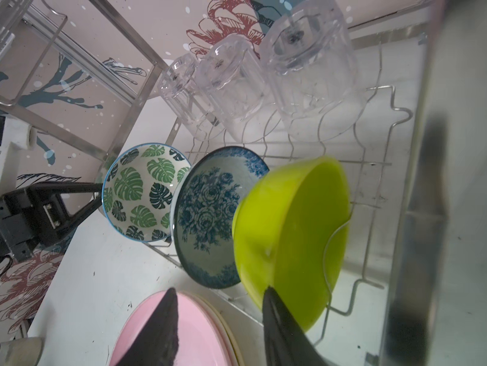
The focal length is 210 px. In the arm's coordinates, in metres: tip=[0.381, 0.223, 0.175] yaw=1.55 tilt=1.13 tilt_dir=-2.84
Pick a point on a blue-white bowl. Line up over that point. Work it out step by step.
Blue-white bowl: pixel (224, 176)
Going straight down, the gripper lands at: (248, 301)
Offset right in the image ≈ -0.036 m
Offset up in the image ≈ 0.112 m
Image right, in the arm's axes = (cos(yaw), sin(yaw)) = (cos(1.55), sin(1.55)) = (0.021, 1.000)
Image up, in the arm's axes = (-sin(yaw), cos(yaw)) = (-1.000, 0.021)
Move = offset right × image right + offset up × image up = -0.036 × (0.021, 1.000) + 0.112 × (-1.000, 0.021) = (-0.113, -0.034) m
Target = tip + move = (0.381, 0.223) + (-0.113, -0.034) = (0.268, 0.189) m
Distance to move = √((-0.113)² + (-0.034)²) = 0.118 m
Lined up before the move (within 0.02 m)? 0.118 ≥ 0.02, so no
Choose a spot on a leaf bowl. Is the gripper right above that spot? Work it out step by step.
Leaf bowl: pixel (145, 174)
Going straight down, the gripper lands at: (248, 301)
Offset right in the image ≈ -0.167 m
Offset up in the image ≈ 0.161 m
Image right, in the arm's axes = (cos(yaw), sin(yaw)) = (cos(1.55), sin(1.55)) = (0.021, 1.000)
Image up, in the arm's axes = (-sin(yaw), cos(yaw)) = (-1.000, 0.021)
Move = offset right × image right + offset up × image up = -0.167 × (0.021, 1.000) + 0.161 × (-1.000, 0.021) = (-0.165, -0.164) m
Target = tip + move = (0.381, 0.223) + (-0.165, -0.164) = (0.216, 0.059) m
Distance to move = √((-0.165)² + (-0.164)²) = 0.233 m
Lined up (within 0.02 m)? 0.233 ≥ 0.02, so no
